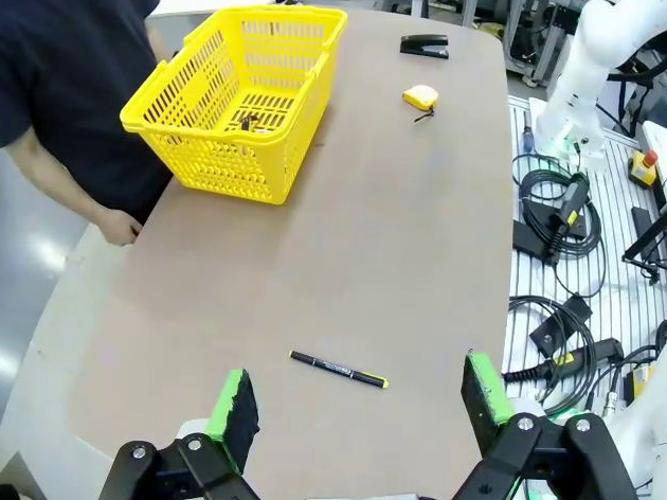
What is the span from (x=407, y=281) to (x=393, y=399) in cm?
17.0

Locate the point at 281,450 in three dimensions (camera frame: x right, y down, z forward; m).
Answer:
(-0.066, 0.252, 0.433)

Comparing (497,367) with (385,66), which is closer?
(497,367)

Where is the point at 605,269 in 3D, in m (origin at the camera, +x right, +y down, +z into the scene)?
(0.598, 0.042, 0.695)

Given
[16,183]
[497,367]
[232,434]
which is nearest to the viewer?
[232,434]

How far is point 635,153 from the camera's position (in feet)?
2.655

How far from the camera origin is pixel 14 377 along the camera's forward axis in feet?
4.282

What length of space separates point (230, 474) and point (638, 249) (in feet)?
2.596

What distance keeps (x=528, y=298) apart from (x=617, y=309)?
245 millimetres

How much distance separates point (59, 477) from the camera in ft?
3.573

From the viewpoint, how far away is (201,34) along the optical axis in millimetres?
572

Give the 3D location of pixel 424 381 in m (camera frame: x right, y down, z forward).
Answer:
(0.119, 0.172, 0.473)

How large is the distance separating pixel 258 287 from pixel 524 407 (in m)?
0.473

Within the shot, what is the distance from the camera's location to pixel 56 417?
1.222 meters

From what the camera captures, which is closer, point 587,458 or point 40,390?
point 587,458

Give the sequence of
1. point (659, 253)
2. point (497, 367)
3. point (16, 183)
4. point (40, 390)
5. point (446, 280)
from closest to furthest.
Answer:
point (497, 367) < point (446, 280) < point (659, 253) < point (40, 390) < point (16, 183)

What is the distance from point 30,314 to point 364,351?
185.2cm

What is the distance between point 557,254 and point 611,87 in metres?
1.702

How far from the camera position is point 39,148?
57.0cm

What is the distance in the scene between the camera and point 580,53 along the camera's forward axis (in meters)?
0.646

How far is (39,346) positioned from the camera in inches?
54.46

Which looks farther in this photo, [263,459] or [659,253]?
[659,253]

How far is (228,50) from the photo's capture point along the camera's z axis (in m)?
0.654
